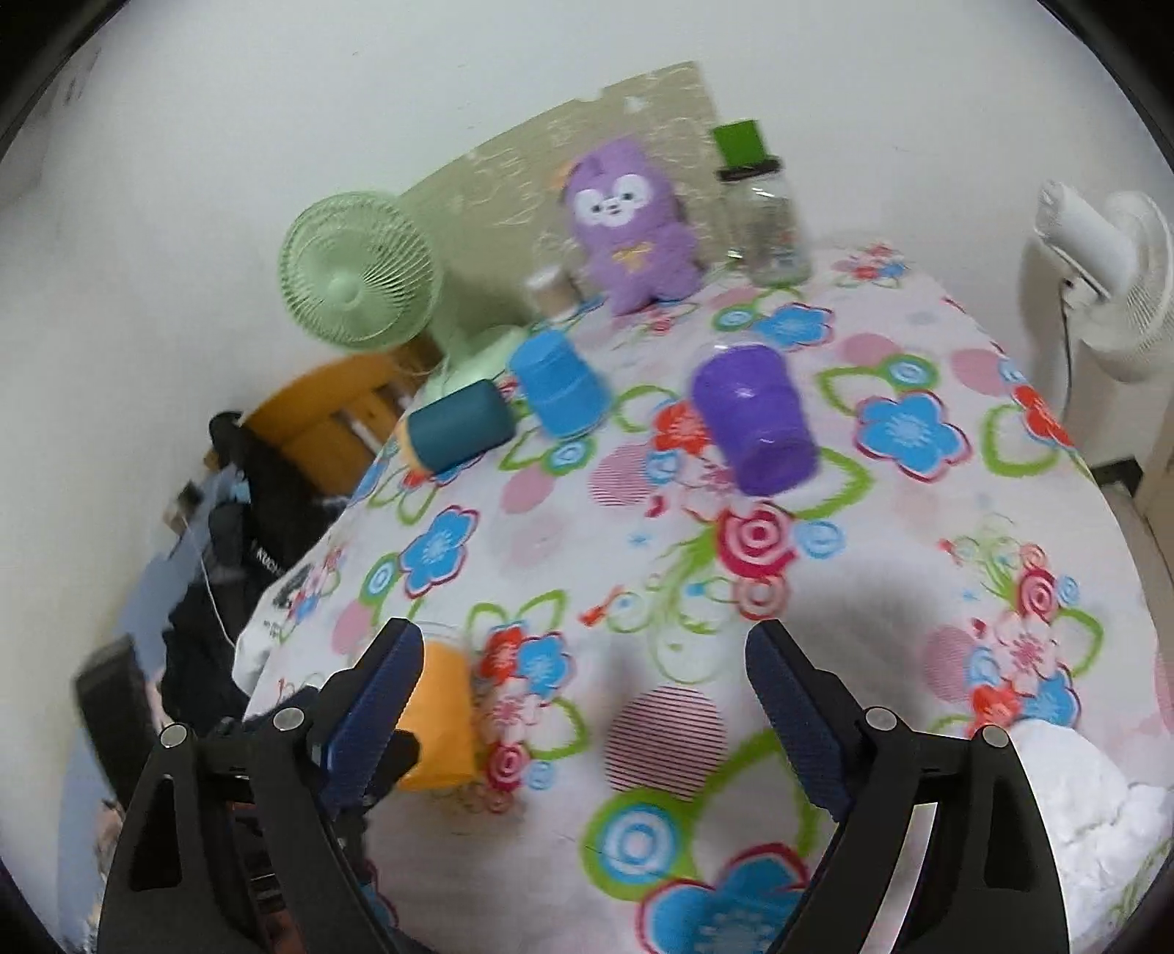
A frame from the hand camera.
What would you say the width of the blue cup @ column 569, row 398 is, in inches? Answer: ~2 in
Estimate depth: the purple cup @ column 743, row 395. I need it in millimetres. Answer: ~240 mm
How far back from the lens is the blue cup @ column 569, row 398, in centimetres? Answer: ~36 cm
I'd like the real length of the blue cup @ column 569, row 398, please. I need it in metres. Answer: ~0.09 m
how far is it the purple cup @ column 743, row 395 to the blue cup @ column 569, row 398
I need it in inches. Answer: ~6 in
